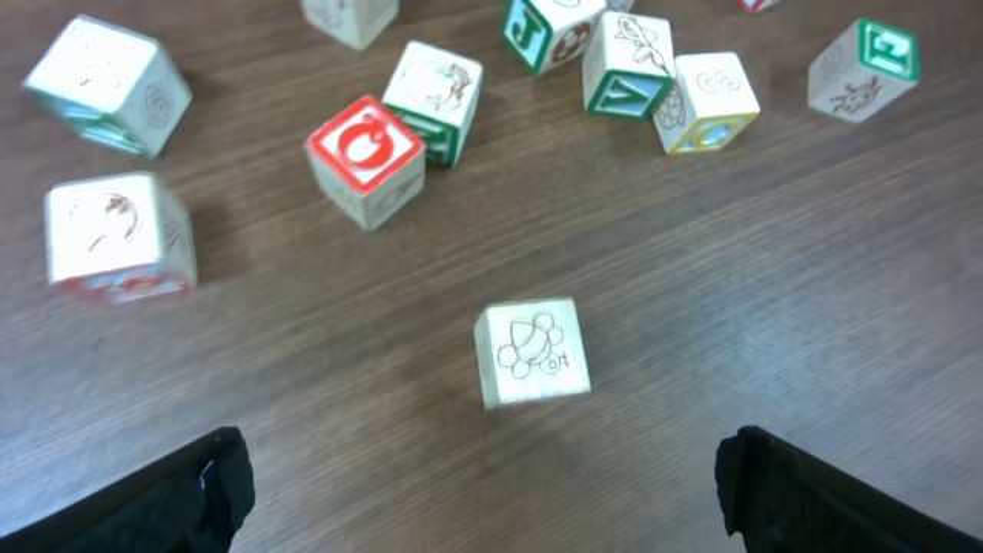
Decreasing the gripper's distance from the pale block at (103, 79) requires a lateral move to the left.
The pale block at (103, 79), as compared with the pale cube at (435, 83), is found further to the left in the image.
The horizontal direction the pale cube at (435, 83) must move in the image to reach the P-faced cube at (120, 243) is left.
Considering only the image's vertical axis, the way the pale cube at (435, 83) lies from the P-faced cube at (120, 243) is up.
